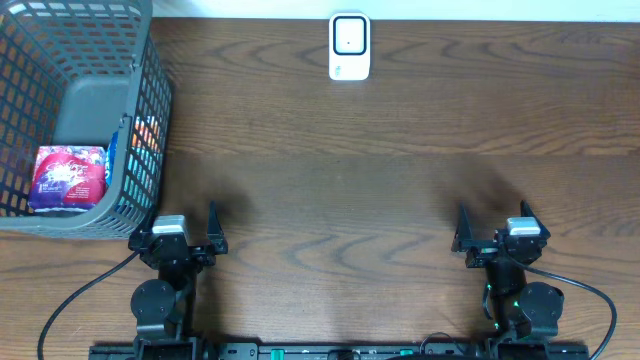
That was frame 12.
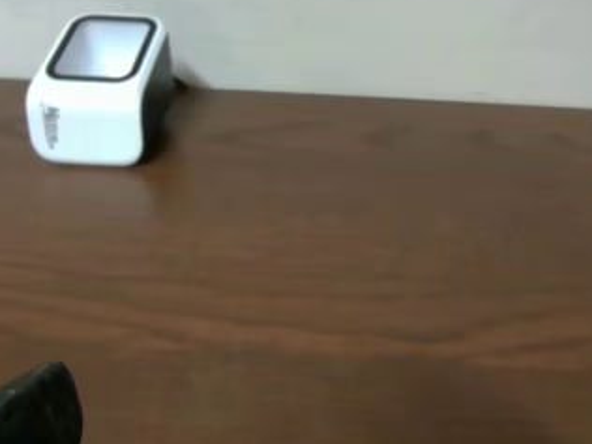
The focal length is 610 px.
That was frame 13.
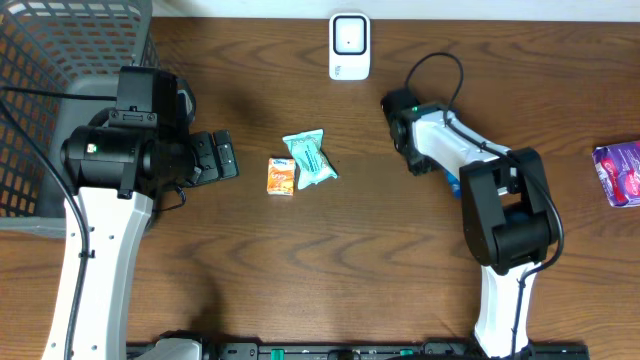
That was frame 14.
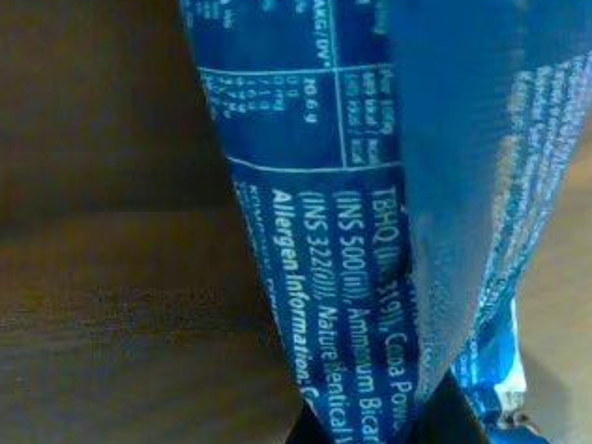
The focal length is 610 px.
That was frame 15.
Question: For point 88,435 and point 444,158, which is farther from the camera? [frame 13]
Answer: point 444,158

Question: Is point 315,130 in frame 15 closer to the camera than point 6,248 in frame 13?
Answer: Yes

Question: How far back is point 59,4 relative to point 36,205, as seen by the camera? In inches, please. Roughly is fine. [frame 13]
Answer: 6

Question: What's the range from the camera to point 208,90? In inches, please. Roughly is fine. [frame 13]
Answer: 24

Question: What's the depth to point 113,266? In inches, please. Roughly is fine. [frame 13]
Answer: 15

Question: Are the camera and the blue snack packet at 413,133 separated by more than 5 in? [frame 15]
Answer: No

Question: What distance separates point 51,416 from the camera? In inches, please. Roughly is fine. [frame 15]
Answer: 3

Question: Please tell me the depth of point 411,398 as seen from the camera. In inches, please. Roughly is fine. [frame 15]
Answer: 3

